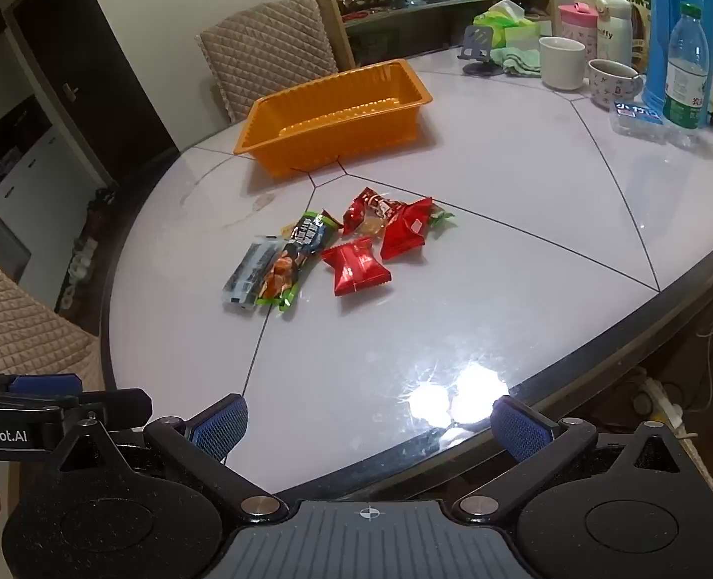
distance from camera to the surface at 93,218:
2.324 m.
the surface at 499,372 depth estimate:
0.269 m.
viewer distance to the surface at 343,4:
1.085 m.
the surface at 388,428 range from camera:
0.267 m.
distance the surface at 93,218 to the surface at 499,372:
3.041 m.
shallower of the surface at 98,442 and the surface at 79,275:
The surface at 98,442.
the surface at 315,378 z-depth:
0.310 m.
